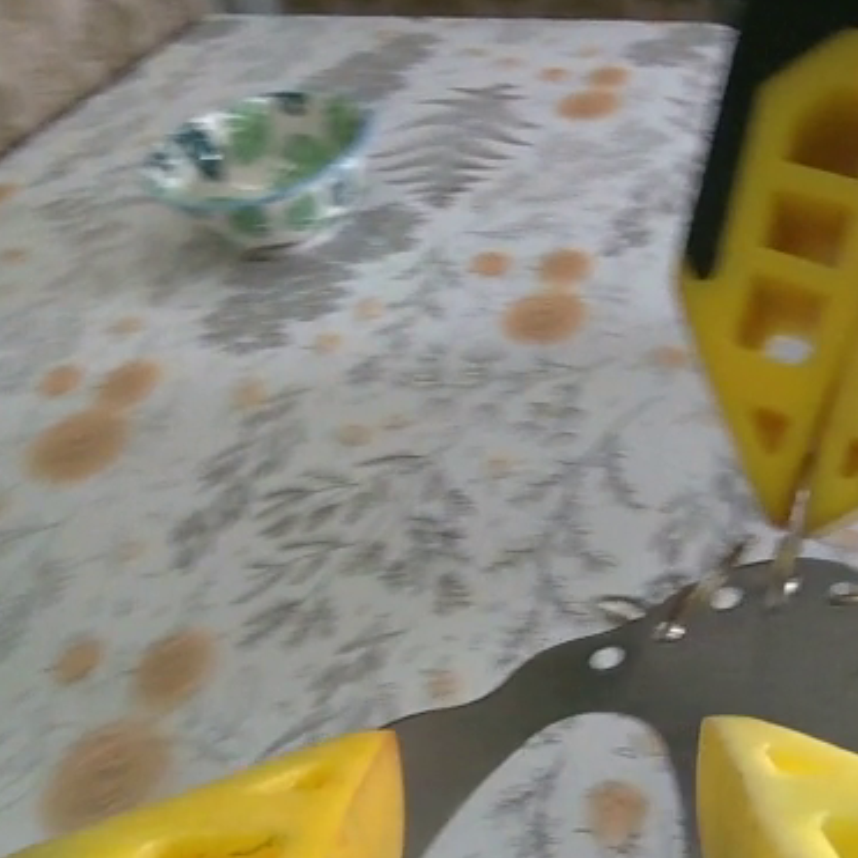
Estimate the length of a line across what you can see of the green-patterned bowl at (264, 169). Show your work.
Actual span: about 11.6 cm
Edges: (142, 171), (361, 171)
Span in pixels = 361 - 142 = 219 px
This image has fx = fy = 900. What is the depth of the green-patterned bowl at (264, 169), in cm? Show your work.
Distance from the camera = focal length * actual span / span in pixels = 900 * 11.6 / 219 = 47.7 cm
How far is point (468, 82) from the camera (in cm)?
62.2
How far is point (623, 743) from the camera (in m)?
0.274
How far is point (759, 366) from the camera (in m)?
0.117
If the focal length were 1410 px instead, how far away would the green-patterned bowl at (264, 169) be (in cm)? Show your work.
Distance from the camera = focal length * actual span / span in pixels = 1410 * 11.6 / 219 = 74.7 cm
